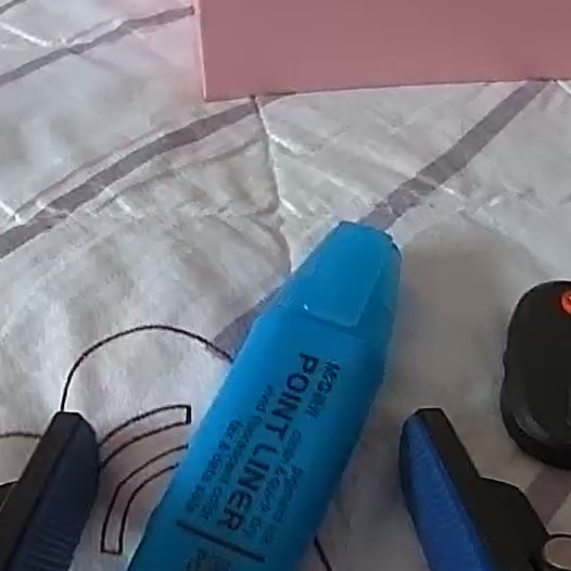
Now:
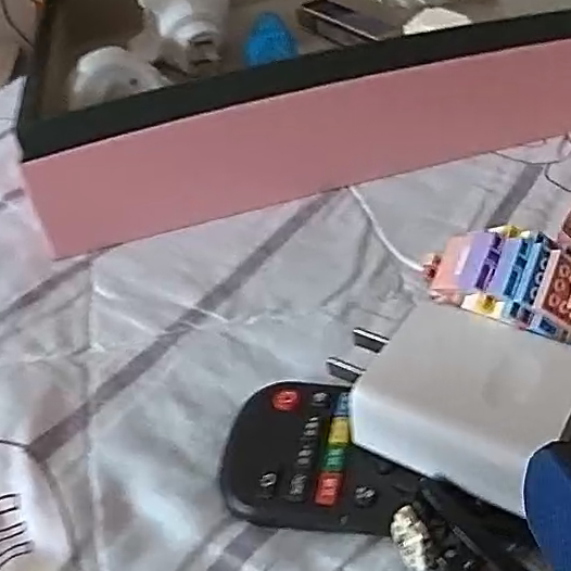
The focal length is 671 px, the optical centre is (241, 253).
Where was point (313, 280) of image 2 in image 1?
[552, 170]
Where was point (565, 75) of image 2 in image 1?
out of view
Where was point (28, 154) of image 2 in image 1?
out of view
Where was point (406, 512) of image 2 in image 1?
out of view
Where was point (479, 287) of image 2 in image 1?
out of view
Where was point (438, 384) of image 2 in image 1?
out of view
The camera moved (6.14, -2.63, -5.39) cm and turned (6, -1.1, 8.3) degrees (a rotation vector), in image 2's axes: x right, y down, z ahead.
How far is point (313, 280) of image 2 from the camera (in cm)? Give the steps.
In image 1: (552, 170)
Lens distortion: too large to triangulate
Depth by eye ~ 22.3 cm
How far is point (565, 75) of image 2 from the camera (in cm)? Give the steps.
In image 1: out of view, so can't triangulate
Depth by eye ~ 25.1 cm
